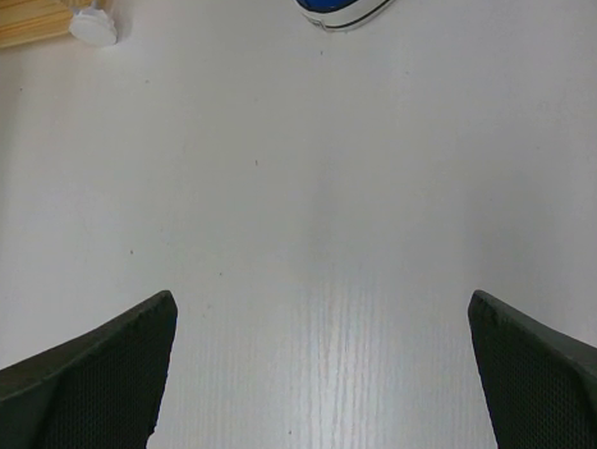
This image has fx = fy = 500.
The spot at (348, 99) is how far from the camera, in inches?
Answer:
Seen from the camera, the spot at (348, 99) lies at a depth of 13.0 inches.
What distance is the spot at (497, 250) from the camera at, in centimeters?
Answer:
The spot at (497, 250) is at a depth of 27.2 centimeters.
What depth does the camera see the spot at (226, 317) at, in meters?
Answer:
Seen from the camera, the spot at (226, 317) lies at a depth of 0.337 meters.
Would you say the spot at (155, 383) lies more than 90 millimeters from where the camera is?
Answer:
Yes
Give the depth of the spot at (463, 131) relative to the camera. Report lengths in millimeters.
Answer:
The spot at (463, 131) sits 293 millimeters from the camera.
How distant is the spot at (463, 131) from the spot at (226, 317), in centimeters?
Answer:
The actual distance between the spot at (226, 317) and the spot at (463, 131) is close to 19.3 centimeters.
